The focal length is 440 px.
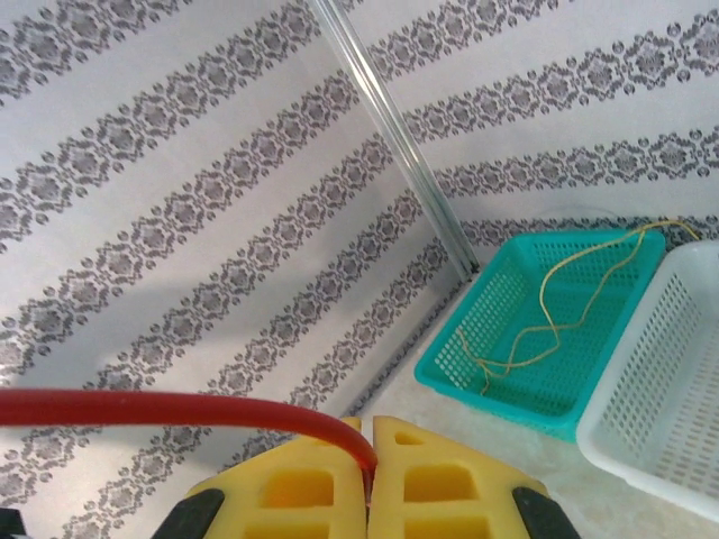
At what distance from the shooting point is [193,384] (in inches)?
28.32

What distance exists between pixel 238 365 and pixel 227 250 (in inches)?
7.80

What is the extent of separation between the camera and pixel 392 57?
0.781 metres

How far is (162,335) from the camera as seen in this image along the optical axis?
0.685 m

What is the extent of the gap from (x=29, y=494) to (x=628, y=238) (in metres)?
0.936

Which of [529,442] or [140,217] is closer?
[529,442]

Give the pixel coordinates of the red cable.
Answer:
[170, 408]

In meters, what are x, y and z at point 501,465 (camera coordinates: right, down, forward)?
(0.023, 0.031, 0.071)

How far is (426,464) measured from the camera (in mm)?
71

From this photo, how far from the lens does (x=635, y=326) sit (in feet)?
1.759

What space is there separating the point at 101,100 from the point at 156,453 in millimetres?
534

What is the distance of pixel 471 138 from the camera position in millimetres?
793

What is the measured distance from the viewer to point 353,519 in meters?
0.057

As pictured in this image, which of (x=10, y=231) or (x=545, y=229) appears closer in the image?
(x=10, y=231)

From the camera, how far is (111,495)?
2.177 feet

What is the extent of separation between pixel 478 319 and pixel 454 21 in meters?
0.469

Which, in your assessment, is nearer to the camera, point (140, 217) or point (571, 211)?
point (140, 217)

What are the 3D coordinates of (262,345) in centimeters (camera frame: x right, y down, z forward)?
(-17.2, 12.6, 78.2)

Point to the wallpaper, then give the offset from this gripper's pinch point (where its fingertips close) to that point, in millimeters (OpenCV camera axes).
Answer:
[170,168], offset (-288, -195, 574)
